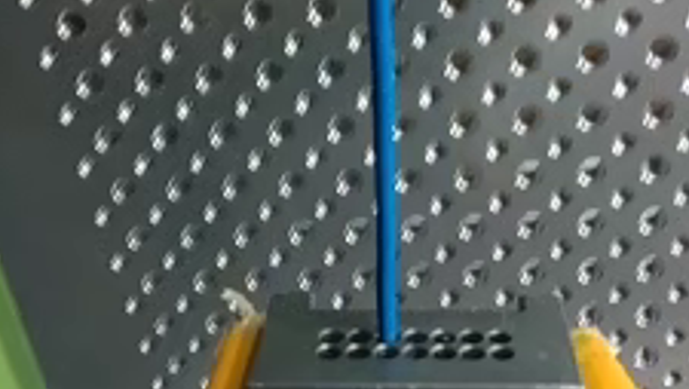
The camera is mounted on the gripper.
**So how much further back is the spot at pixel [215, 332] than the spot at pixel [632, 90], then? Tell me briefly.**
Roughly 3.0 in farther from the camera.

